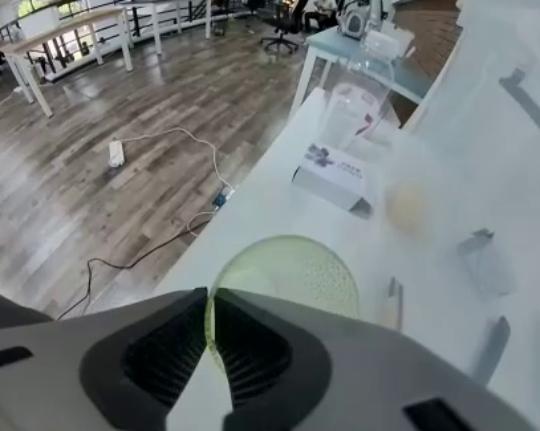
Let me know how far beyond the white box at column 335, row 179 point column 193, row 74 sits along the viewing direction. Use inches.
60.5
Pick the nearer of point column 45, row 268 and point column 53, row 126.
point column 45, row 268
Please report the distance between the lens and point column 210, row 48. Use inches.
89.3
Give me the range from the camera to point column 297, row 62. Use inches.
98.7
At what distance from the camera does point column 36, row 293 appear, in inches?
22.5
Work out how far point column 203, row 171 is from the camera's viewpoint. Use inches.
47.5
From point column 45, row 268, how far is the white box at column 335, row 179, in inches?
54.1
